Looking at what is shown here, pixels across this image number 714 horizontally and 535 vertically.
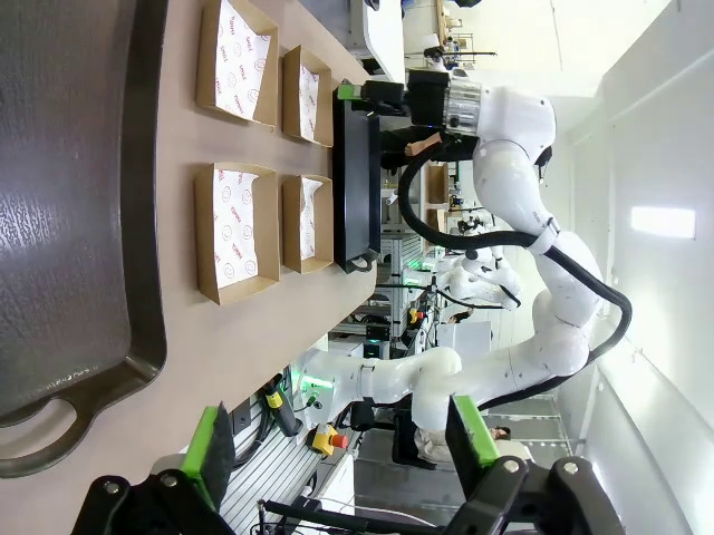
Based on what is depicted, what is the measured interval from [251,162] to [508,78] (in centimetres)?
408.9

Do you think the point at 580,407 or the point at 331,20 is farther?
the point at 580,407

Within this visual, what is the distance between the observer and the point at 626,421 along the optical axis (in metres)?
2.754

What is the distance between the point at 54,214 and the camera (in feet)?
0.754

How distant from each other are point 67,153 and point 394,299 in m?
2.358

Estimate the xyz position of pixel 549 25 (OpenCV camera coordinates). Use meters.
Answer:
(2.070, -2.604, 3.276)

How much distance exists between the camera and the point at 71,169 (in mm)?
241

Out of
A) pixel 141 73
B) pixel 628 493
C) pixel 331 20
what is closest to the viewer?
pixel 141 73

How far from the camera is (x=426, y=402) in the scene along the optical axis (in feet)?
2.903

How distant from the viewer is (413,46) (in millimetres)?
3784

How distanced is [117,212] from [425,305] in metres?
2.683

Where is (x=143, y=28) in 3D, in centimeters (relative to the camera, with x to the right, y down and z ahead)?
(-17.7, -21.2, 26.9)

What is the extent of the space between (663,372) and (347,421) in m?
2.274

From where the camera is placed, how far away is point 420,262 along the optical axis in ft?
9.883

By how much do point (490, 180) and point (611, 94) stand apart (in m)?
3.751

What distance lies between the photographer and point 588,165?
12.624 feet

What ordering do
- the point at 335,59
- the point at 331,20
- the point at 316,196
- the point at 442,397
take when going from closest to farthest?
the point at 316,196 < the point at 335,59 < the point at 442,397 < the point at 331,20

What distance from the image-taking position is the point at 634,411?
2.587m

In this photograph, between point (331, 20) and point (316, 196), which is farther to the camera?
point (331, 20)

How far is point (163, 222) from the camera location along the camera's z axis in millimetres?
350

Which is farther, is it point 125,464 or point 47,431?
point 125,464

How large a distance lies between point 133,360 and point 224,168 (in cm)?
23.6

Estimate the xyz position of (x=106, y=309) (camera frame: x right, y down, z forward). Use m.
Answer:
(-0.194, 0.027, 0.282)
